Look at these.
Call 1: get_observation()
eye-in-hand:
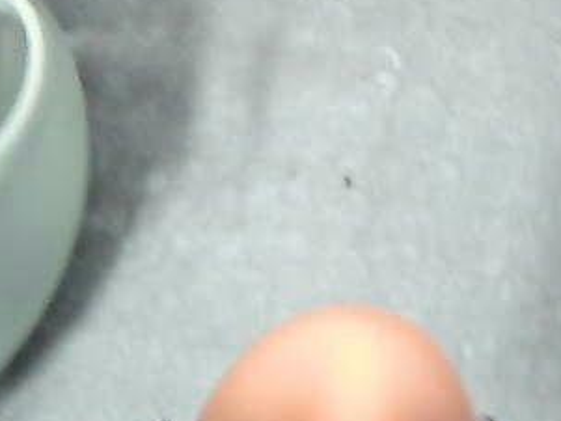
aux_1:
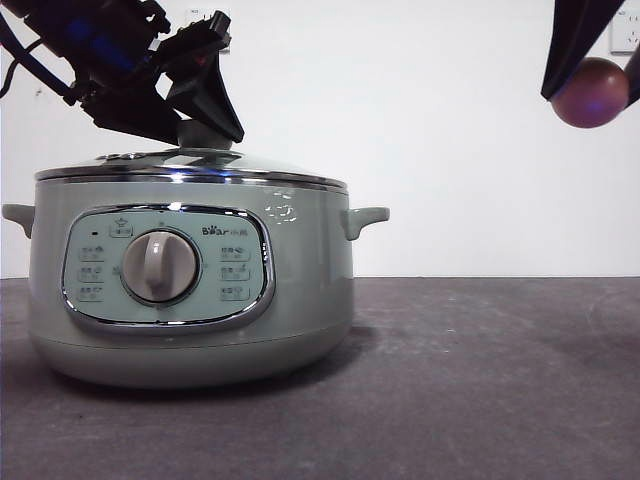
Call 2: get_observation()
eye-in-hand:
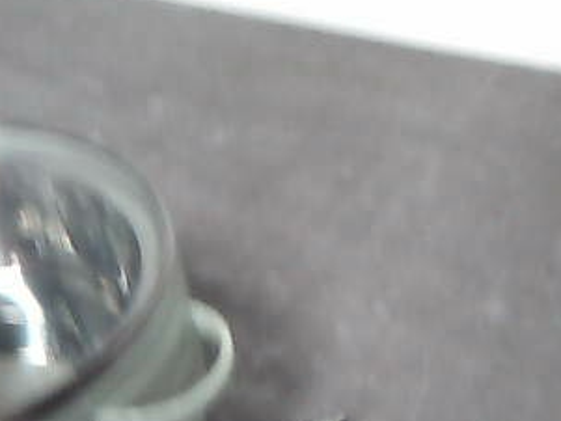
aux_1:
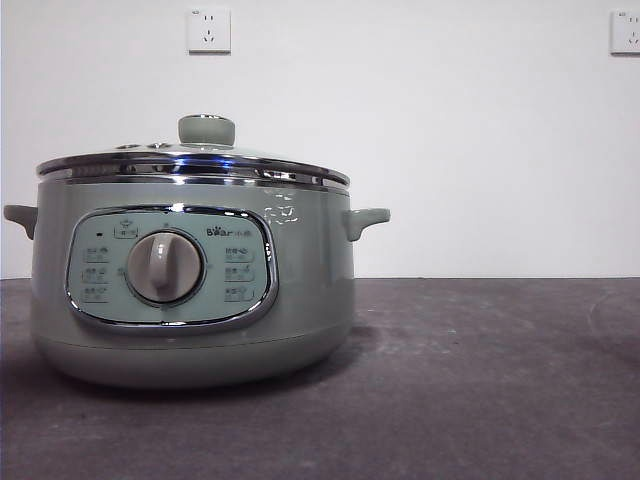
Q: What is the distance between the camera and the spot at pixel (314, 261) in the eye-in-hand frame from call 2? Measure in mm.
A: 574 millimetres
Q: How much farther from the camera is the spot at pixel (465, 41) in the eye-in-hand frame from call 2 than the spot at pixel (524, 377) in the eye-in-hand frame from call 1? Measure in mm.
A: 504 millimetres
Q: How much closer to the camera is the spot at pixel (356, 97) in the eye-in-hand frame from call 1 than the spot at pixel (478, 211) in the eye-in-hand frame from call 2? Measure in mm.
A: 247 millimetres
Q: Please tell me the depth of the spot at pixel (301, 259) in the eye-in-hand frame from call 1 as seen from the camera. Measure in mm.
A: 342 millimetres
